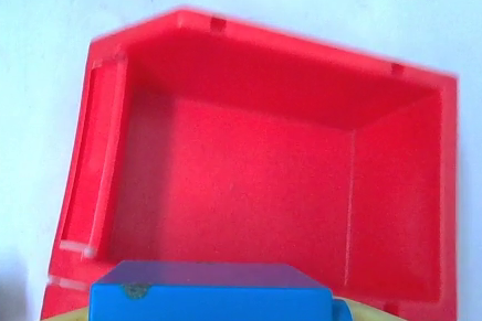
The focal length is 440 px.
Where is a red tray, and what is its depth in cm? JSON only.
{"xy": [237, 141], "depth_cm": 26.2}
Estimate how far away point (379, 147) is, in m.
0.255
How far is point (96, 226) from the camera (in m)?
0.194
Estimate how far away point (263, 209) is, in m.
0.259
